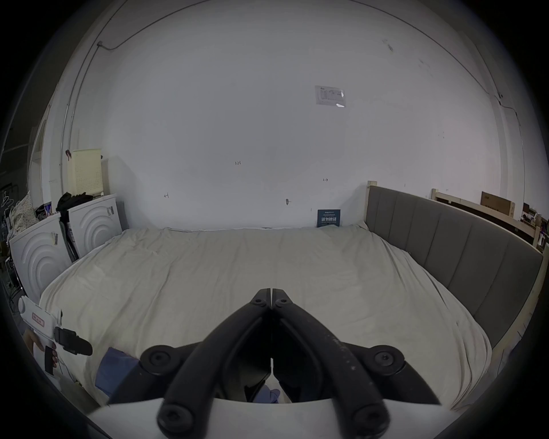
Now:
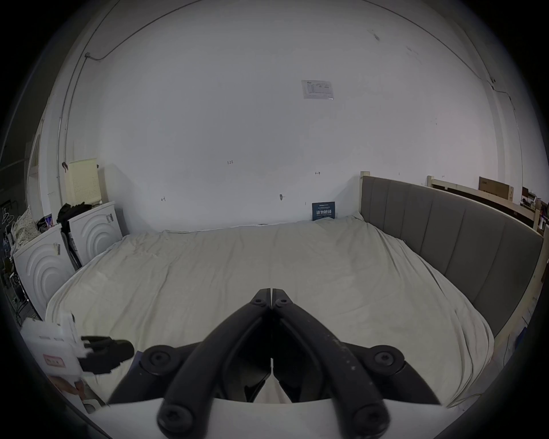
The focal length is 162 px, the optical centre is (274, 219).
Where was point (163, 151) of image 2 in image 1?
[169, 146]
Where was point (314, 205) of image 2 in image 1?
[319, 211]
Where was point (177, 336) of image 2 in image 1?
[179, 339]
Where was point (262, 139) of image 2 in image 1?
[272, 142]
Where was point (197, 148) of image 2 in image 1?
[205, 146]
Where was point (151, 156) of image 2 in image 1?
[157, 150]
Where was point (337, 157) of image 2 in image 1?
[345, 165]
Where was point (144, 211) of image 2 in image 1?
[146, 206]
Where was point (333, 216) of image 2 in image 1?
[337, 224]
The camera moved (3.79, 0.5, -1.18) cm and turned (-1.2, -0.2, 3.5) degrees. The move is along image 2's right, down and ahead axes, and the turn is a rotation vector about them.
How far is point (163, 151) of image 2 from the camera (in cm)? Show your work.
In image 1: (169, 146)
Lens distortion: too large to triangulate
Depth: about 103.8 cm
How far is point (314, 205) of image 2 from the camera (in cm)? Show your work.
In image 1: (319, 211)
Lens distortion: small
Without the rotation = (319, 211) rotated by (1.2, 0.2, -3.5) degrees = (319, 205)
Disparity in x = 319 - 314 = 5 px, too small to triangulate
Depth: about 117.8 cm
